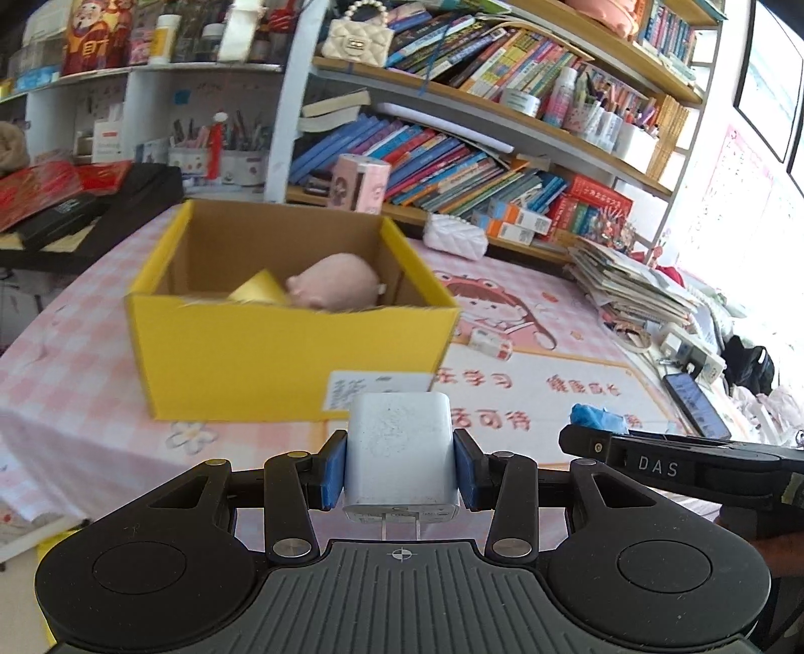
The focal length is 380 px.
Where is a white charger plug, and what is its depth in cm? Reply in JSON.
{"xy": [401, 448], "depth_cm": 12.5}
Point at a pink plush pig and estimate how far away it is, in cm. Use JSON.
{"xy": [334, 279], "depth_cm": 38.5}
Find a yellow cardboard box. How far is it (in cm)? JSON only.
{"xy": [282, 352], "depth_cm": 25.5}
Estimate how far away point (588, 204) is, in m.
0.873
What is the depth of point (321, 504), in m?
0.095
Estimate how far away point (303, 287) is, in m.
0.374
